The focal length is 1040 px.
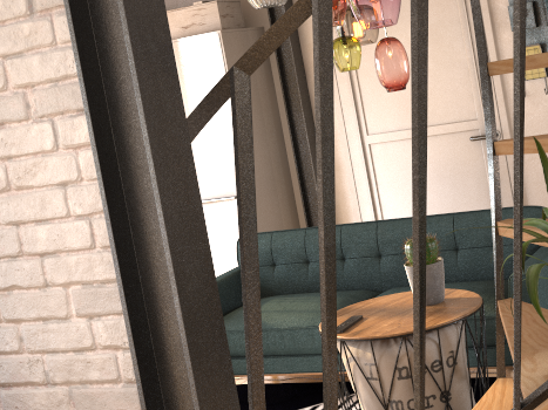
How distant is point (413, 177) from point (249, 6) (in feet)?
18.0

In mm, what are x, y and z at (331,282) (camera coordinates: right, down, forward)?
(119, 159, 2151)

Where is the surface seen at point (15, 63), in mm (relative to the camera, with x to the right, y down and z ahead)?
(-540, -298, 2215)

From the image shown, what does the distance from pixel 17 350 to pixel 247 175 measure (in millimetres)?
651

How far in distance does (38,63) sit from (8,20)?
116 mm

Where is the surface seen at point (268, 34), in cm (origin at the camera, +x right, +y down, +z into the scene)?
(-1, -35, 210)

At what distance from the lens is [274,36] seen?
210cm

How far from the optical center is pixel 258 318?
2290 mm

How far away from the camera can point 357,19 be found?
417cm

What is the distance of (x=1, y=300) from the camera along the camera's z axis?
2361 mm

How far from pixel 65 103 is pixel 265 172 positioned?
4972 mm

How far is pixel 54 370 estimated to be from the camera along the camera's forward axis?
2323mm

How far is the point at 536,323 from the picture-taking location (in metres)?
2.69

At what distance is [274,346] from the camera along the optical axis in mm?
5278

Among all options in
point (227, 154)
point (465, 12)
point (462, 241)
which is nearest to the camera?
point (462, 241)

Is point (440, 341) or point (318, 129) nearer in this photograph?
point (318, 129)

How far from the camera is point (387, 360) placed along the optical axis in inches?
156

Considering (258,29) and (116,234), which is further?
(258,29)

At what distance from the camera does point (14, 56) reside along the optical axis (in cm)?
221

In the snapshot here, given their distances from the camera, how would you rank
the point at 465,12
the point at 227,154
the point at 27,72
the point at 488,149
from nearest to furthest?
the point at 27,72, the point at 488,149, the point at 465,12, the point at 227,154

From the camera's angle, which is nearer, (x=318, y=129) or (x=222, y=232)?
(x=318, y=129)

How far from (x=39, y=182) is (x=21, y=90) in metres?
0.20

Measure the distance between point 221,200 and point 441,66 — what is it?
1.73 metres
